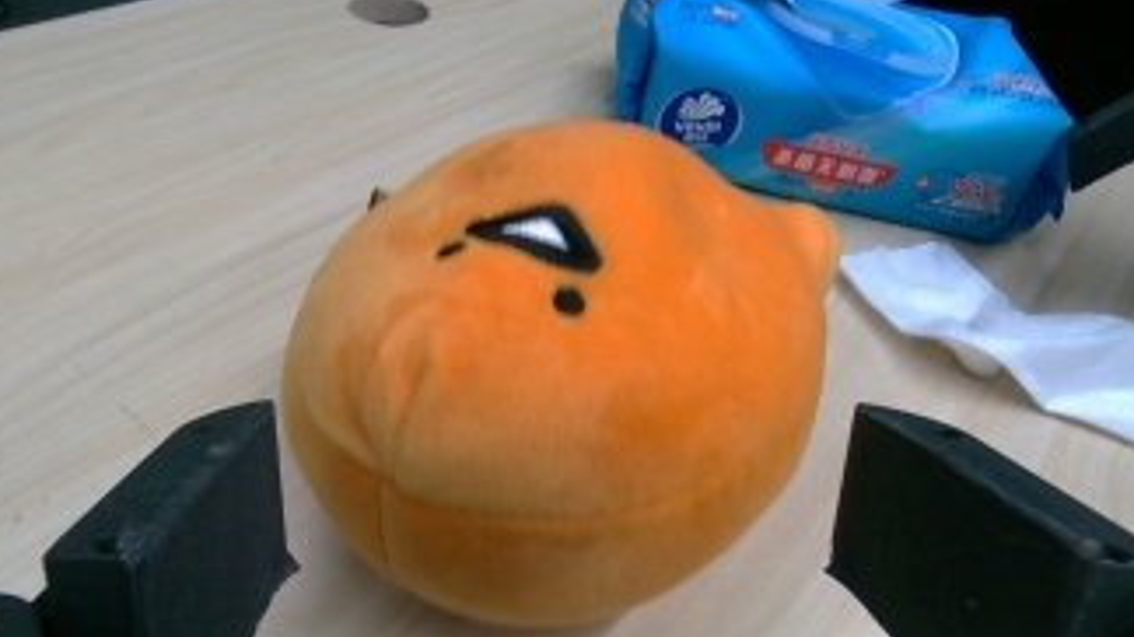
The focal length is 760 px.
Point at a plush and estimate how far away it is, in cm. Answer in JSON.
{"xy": [558, 358], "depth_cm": 13.3}
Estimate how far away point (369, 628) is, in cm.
19.8
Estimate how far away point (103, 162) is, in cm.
32.2
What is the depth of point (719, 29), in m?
0.328
